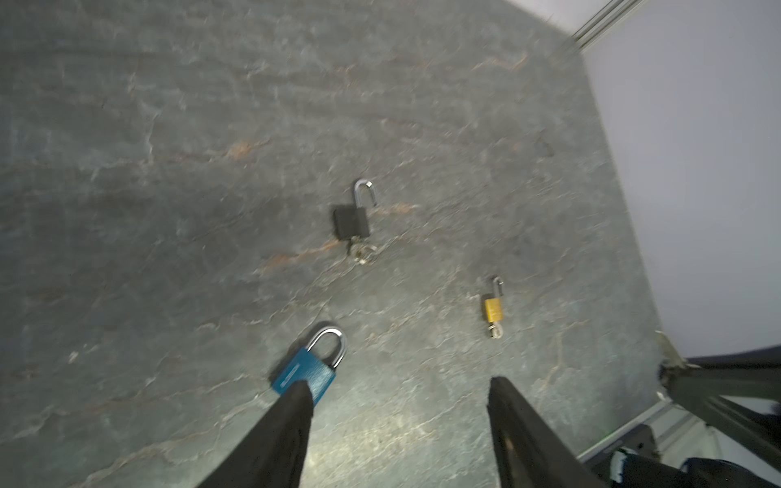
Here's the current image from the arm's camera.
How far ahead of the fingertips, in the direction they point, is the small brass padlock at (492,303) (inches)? 7.7 inches in the pointing direction.
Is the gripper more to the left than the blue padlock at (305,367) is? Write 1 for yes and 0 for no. 0
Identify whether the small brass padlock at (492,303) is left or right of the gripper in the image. Easy: right.
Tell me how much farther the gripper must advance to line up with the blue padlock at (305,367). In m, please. Roughly 0.090 metres.
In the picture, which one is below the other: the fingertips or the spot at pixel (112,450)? The spot at pixel (112,450) appears below the fingertips in the picture.
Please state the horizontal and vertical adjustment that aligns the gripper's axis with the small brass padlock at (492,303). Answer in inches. It's 4.6 inches right and 4.7 inches down in the gripper's frame.
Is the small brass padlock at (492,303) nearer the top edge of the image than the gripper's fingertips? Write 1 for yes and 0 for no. 1.
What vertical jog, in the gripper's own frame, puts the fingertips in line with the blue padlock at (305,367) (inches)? The TCP, moving up or down in the gripper frame to center on the blue padlock at (305,367), needs to go 3.6 inches down.
